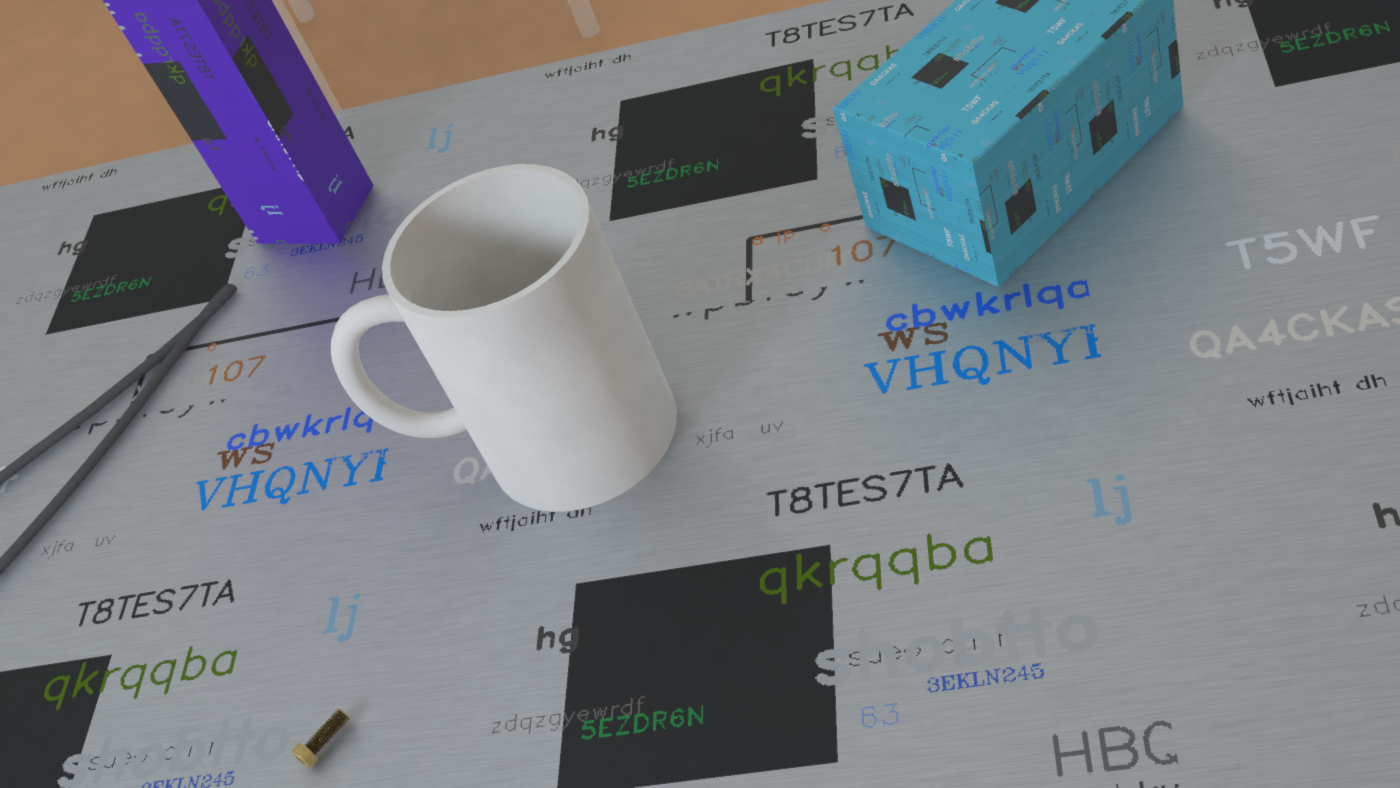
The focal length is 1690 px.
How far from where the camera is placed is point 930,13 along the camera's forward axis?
2.565ft

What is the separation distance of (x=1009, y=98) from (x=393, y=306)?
0.24m

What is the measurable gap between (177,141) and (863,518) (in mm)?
2159

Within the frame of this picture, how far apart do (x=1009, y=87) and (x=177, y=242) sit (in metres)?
0.42

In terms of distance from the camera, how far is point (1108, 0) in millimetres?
647

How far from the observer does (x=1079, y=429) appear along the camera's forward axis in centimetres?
59.4

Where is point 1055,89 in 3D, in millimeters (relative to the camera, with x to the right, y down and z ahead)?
(131, -112, 623)

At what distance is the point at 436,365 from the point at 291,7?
2.28 m

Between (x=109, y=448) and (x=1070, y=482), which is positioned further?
(x=109, y=448)

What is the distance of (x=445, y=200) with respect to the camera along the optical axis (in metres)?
0.61

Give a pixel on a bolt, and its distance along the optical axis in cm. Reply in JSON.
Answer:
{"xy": [319, 739], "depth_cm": 58.8}

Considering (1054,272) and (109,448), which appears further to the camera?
(109,448)

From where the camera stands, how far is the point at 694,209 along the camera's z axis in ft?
2.41

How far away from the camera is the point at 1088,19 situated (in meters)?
0.64

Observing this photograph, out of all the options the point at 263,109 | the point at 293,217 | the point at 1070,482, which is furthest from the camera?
the point at 293,217

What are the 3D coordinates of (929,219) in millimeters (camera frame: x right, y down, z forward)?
(89, -68, 654)

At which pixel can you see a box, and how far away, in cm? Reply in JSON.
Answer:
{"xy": [1007, 122], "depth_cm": 61.6}

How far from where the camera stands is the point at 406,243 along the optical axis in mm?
605

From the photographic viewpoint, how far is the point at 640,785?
1.795ft
